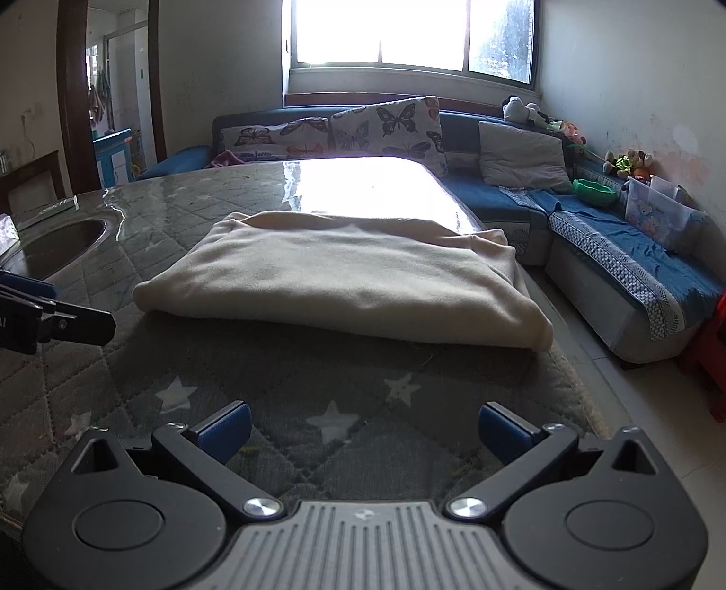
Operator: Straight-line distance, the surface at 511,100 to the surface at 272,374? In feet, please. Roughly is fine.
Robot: 8 ft
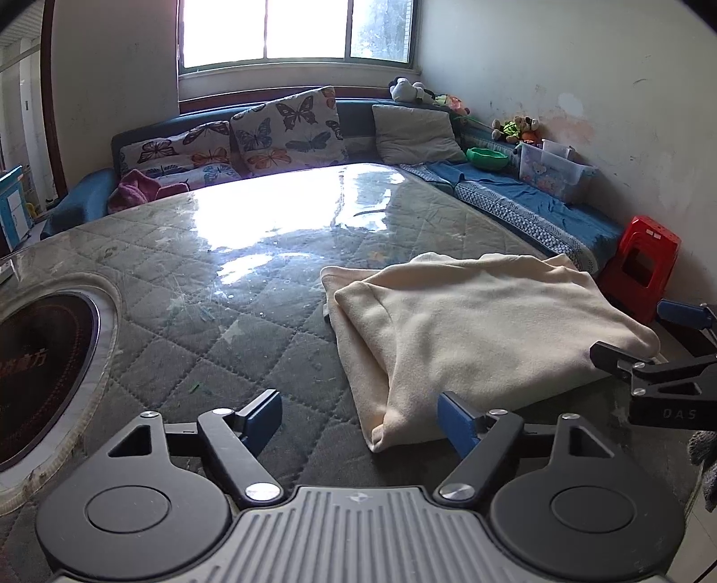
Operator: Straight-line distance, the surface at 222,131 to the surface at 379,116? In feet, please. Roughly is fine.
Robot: 3 ft
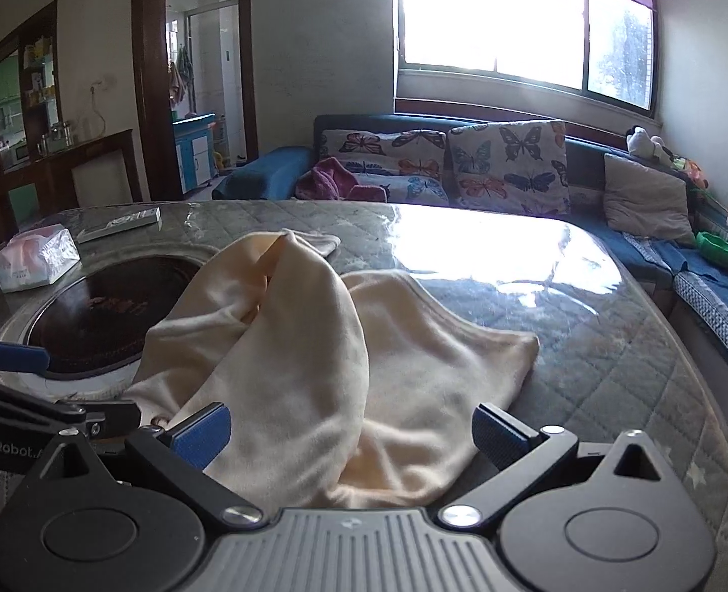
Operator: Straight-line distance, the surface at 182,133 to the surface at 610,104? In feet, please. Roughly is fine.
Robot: 11 ft
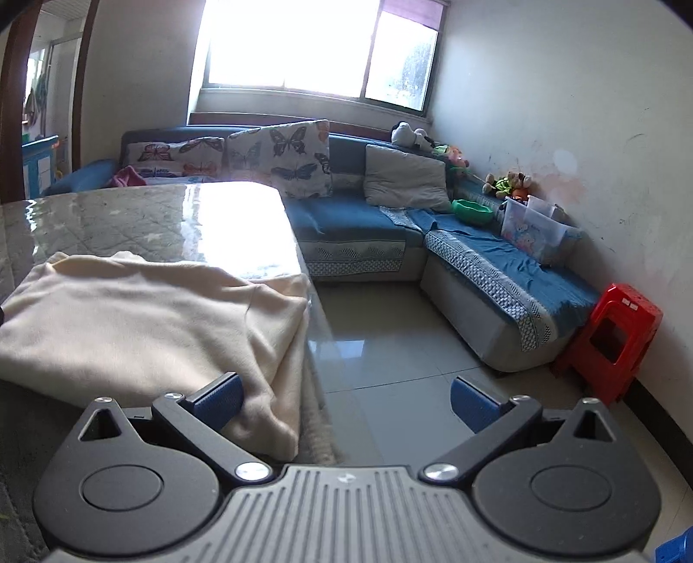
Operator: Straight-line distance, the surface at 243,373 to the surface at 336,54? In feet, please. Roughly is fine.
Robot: 10 ft
